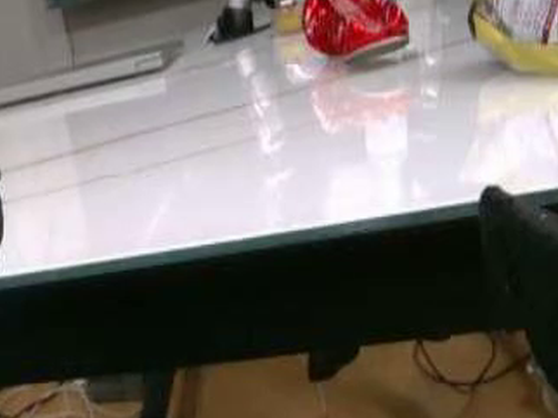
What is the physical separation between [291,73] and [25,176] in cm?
24.2

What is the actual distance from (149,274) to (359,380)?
140.8cm

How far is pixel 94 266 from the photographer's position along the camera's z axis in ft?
0.71

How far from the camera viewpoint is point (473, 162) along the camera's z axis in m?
0.24

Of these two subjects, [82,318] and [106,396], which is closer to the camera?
[82,318]

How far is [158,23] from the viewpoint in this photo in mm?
2427

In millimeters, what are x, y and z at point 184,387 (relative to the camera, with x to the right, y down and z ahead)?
(-275, 386, 1601)

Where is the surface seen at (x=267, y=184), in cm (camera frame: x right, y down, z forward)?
(-0.6, -0.8, 26.3)

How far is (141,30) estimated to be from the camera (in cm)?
242.5

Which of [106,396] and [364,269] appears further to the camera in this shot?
[106,396]

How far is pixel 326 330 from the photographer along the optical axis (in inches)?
9.03

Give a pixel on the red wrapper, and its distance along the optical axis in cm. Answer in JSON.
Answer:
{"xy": [354, 19], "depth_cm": 45.4}

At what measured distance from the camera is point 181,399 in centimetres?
157.2

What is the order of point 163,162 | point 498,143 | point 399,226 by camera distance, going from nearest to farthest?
point 399,226 → point 498,143 → point 163,162

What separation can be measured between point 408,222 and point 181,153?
0.16 metres

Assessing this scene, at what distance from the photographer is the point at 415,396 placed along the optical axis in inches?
58.63

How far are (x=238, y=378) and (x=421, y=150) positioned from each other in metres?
1.41

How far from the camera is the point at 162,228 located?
0.784 ft
